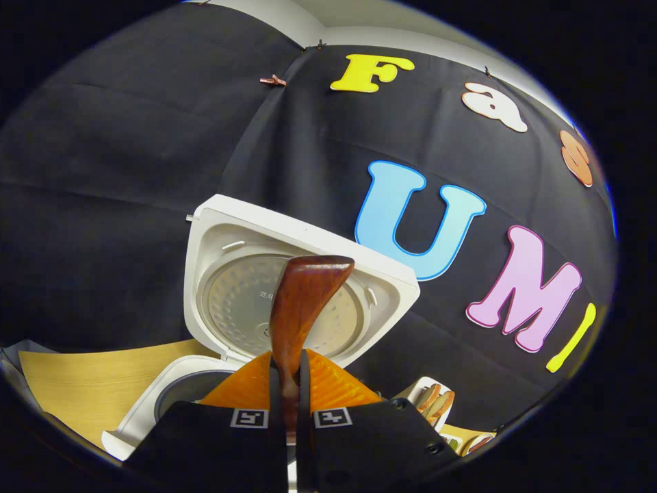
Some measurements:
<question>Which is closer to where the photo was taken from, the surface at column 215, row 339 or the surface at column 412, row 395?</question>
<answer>The surface at column 215, row 339, I think.</answer>
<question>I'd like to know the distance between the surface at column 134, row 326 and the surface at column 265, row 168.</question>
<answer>My estimate is 101.9 cm.</answer>
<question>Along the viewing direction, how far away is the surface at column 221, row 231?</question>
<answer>The camera is 17.7 cm from the surface at column 221, row 231.</answer>
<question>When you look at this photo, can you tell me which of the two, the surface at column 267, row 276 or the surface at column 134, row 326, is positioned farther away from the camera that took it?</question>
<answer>The surface at column 134, row 326 is further away.</answer>
